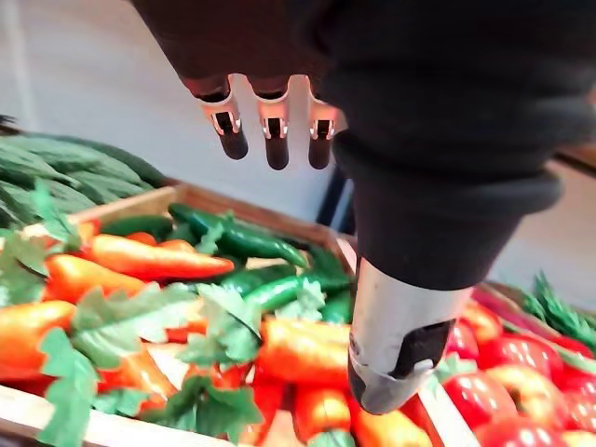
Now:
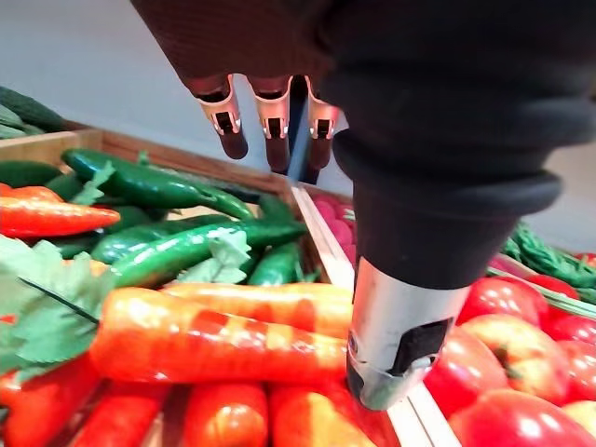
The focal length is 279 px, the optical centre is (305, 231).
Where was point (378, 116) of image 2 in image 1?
on the gripper
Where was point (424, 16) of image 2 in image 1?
on the gripper
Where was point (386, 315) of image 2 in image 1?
on the gripper
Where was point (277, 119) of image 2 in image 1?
on the gripper
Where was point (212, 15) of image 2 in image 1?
on the gripper
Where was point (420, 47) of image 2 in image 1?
on the gripper
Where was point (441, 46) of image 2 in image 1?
on the gripper
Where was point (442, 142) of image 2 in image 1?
on the gripper
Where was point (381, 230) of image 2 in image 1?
on the gripper
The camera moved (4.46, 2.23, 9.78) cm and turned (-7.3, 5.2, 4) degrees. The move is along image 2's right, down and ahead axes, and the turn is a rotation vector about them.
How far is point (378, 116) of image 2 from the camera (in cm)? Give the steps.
In image 1: it moves with the camera, so can't triangulate
Depth ≈ 4.9 cm
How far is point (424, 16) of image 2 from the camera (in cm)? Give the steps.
In image 1: it moves with the camera, so can't triangulate
Depth ≈ 3.8 cm
